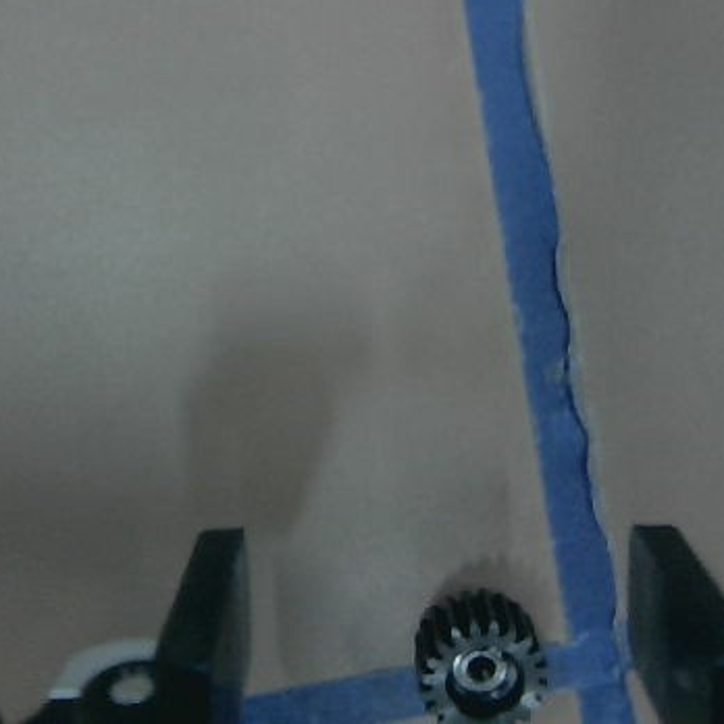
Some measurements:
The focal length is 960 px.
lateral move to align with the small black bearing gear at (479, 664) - right by 8mm
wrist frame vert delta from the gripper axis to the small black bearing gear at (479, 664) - down by 18mm
